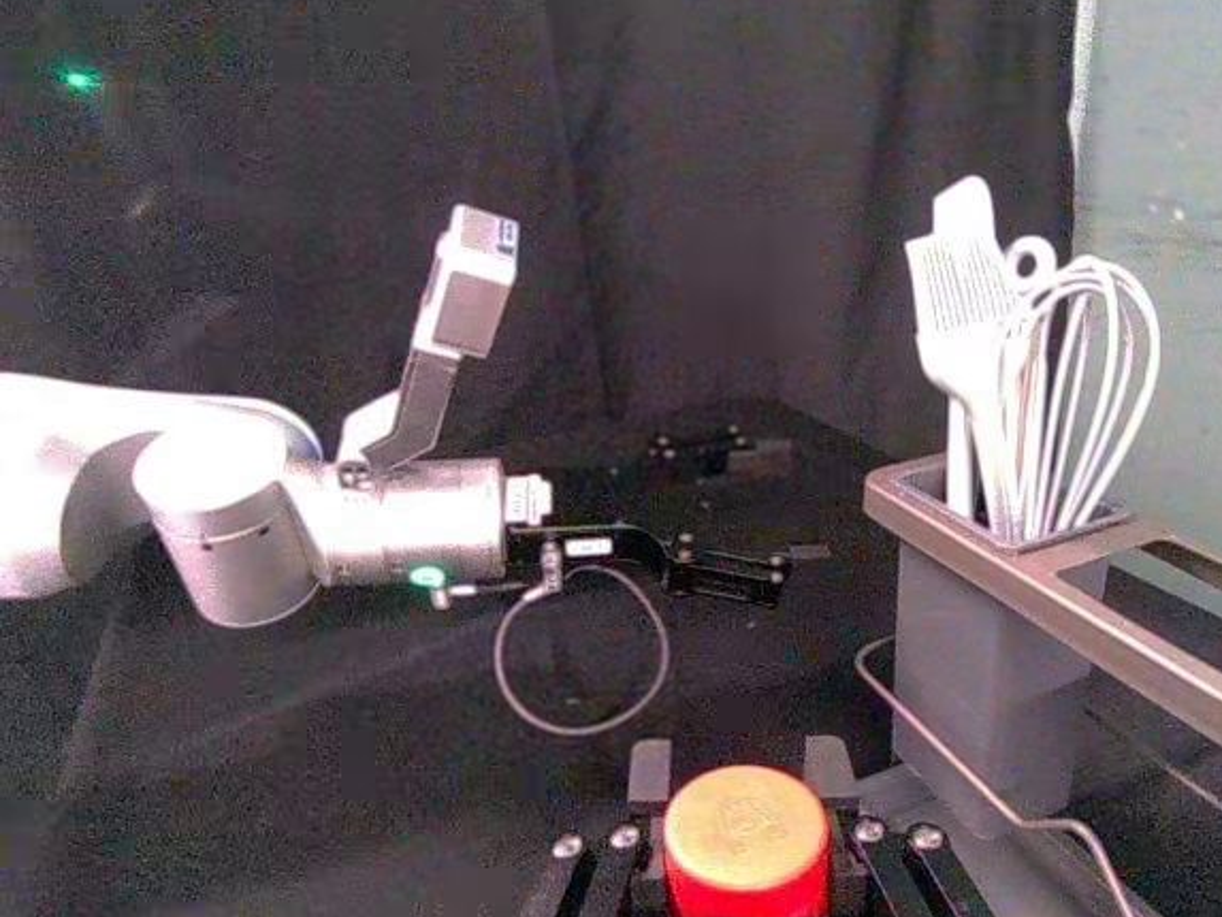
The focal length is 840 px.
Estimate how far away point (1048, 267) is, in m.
0.28
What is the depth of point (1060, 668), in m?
0.28
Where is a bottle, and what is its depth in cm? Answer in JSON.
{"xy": [747, 856], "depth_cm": 12.7}
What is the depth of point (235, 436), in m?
0.36
